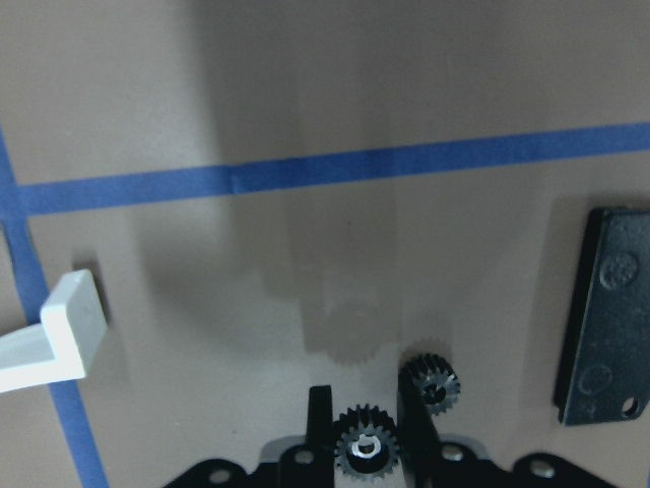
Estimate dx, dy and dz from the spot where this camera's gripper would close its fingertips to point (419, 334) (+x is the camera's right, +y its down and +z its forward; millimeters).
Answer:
(23, -23, 19)

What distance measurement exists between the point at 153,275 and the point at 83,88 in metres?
0.061

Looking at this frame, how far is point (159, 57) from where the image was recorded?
13.8 cm

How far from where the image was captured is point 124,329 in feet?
0.538

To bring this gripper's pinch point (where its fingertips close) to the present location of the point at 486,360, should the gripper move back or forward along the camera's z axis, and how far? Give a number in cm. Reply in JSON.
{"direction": "forward", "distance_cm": 2.7}

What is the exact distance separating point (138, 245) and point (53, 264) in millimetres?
28

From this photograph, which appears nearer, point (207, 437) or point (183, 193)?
point (183, 193)

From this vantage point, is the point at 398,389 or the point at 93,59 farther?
the point at 398,389

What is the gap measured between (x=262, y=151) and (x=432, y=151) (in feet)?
0.183

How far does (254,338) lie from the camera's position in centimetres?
17.1

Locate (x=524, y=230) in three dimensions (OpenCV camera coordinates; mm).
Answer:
(71, -5, 170)

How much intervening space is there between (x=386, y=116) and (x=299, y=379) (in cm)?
10.2

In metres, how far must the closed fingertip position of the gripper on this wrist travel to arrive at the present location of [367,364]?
0.024

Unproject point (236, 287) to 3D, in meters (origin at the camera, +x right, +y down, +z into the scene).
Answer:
(-0.033, 0.015, 0.164)

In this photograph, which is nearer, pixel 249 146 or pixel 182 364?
pixel 249 146

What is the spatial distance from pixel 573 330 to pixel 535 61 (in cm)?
10.0

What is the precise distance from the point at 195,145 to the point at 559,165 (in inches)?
4.84

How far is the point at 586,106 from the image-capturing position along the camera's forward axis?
0.158 m

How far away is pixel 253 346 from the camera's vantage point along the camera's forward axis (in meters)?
0.172

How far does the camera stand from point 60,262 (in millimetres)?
153

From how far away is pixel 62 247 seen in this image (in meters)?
0.152

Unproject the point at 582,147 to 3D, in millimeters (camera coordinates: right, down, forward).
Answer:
(88, -33, 162)

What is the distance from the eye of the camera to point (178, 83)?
0.140 metres

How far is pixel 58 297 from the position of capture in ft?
0.447

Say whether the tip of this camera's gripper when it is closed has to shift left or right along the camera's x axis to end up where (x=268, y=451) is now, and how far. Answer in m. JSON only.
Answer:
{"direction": "left", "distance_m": 0.036}
